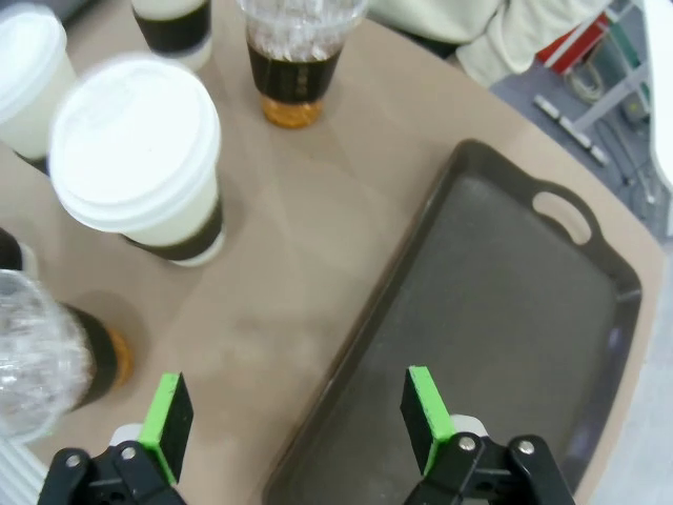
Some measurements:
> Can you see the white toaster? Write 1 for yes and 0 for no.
0
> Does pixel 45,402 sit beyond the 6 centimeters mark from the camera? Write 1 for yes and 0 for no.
1
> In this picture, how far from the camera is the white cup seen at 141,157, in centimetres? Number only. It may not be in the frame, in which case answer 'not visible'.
15
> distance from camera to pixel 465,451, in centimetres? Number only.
8
